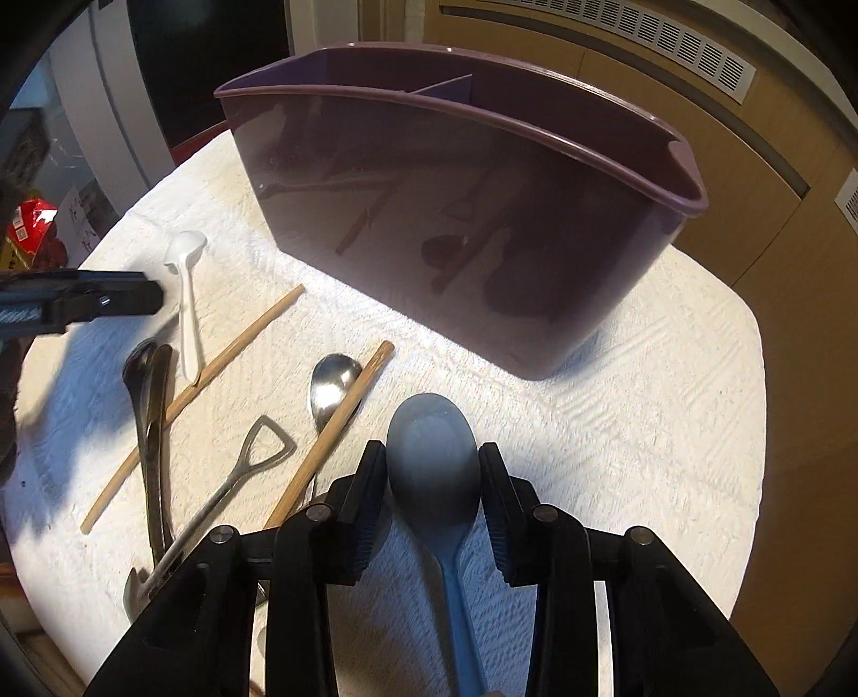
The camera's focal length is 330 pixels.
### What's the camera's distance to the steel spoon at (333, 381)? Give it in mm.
The depth is 137 millimetres.

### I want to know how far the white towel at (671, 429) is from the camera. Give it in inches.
5.3 inches from the camera.

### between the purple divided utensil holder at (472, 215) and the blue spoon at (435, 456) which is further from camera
The blue spoon, it's more distant.

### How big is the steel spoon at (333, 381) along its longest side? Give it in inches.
Around 1.2 inches, longest side.

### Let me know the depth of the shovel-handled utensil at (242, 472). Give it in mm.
I'd estimate 121 millimetres.

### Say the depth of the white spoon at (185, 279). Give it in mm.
Close to 165 millimetres.

